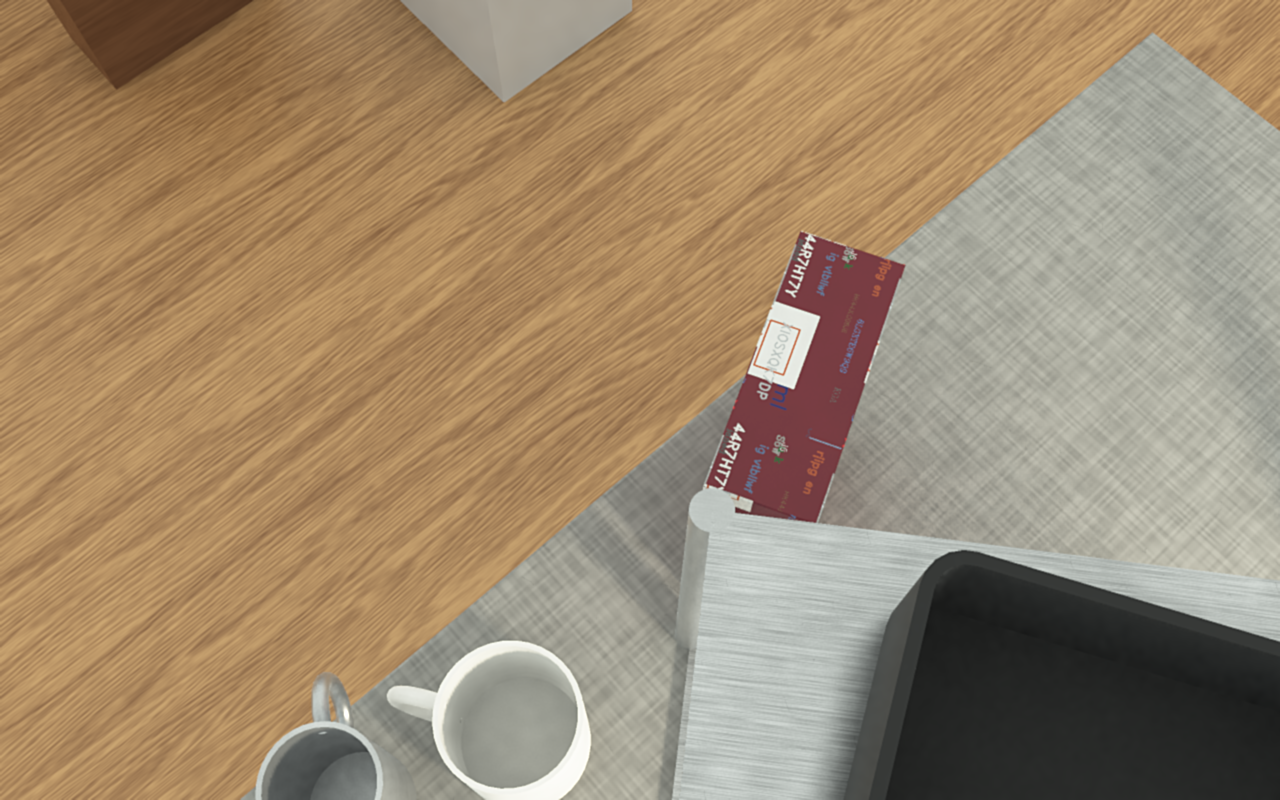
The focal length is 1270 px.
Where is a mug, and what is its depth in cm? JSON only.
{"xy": [507, 722], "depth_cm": 80.5}
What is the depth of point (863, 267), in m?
0.685
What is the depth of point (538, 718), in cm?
80.6
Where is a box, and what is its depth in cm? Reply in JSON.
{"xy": [805, 380], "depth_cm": 66.0}
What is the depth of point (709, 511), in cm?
58.4
